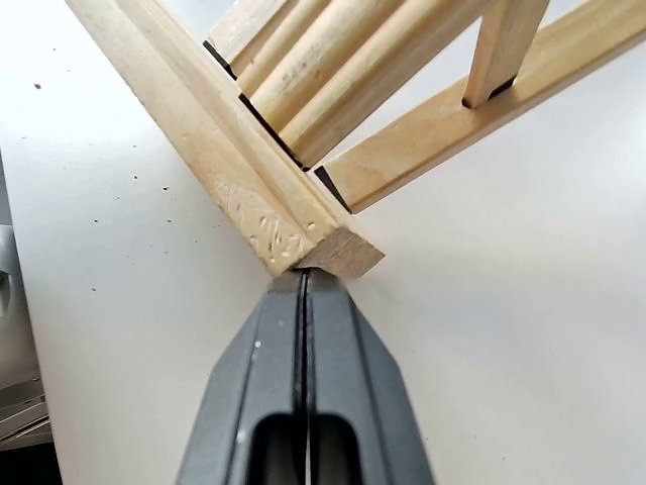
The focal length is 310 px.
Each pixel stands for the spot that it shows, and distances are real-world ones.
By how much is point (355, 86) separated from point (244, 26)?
0.058 m

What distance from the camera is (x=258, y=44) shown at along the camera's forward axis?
11.1 cm

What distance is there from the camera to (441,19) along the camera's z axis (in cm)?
7.8

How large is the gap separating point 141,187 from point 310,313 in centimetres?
19.5

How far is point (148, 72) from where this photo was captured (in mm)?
108

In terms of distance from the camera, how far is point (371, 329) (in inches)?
2.80

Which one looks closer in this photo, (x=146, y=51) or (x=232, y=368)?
(x=232, y=368)

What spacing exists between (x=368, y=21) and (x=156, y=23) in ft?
0.263

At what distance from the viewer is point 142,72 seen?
109mm

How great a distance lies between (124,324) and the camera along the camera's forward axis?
17.4 centimetres

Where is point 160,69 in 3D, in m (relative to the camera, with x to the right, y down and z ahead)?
(-0.055, -0.066, 0.107)

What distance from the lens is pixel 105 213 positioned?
20.0cm

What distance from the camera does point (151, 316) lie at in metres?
0.178

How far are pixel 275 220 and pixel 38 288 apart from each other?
0.170 m

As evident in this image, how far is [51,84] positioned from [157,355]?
236 mm

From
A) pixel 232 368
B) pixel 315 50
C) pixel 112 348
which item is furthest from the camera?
pixel 112 348

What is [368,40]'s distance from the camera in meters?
0.085

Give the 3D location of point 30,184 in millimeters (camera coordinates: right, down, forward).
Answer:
(-191, -50, 202)

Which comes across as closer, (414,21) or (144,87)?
(414,21)

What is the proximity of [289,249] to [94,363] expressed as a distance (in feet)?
0.473

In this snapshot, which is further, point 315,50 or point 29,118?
point 29,118

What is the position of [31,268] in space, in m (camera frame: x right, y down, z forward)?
(-0.169, 0.005, 0.179)

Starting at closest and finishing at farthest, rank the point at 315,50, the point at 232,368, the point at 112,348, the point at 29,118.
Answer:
the point at 232,368, the point at 315,50, the point at 112,348, the point at 29,118
